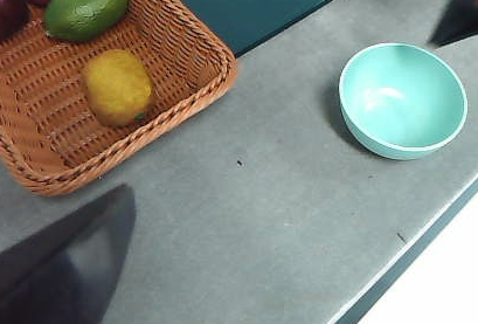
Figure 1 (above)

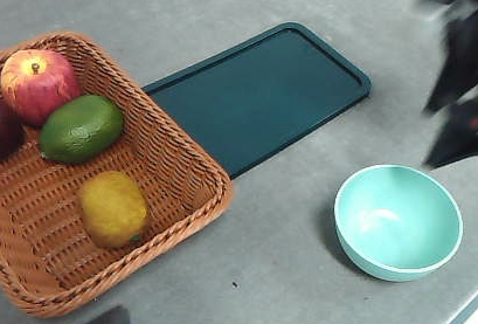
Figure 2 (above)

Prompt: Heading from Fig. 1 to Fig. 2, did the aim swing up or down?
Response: up

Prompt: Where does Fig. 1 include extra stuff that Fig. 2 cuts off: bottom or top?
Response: bottom

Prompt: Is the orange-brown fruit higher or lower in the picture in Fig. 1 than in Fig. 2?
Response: higher

